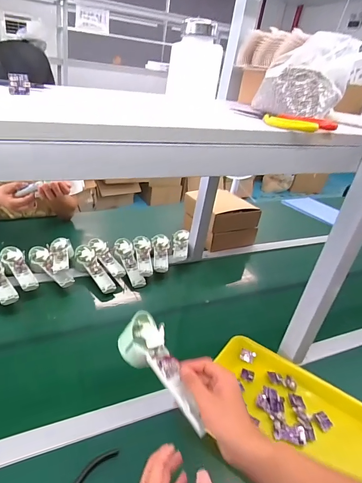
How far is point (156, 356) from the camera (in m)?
0.430
